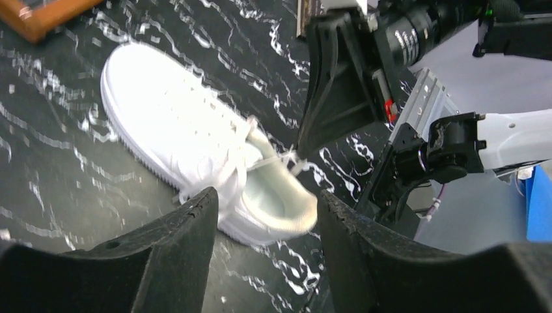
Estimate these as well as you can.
Seen from the wrist camera, the white shoe at (204, 148) is offset from the fingertips by 62 mm left.
Looking through the camera, the white shoe at (204, 148) is about 271 mm away.
